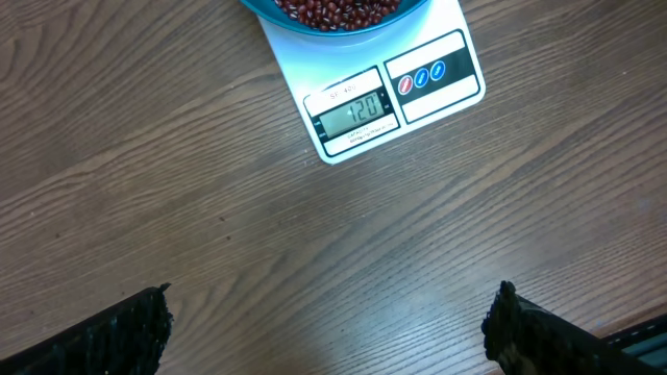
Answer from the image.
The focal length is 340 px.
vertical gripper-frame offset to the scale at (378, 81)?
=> up: 1.1 inches
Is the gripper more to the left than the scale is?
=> yes
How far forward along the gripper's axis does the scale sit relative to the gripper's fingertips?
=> 8.7 inches
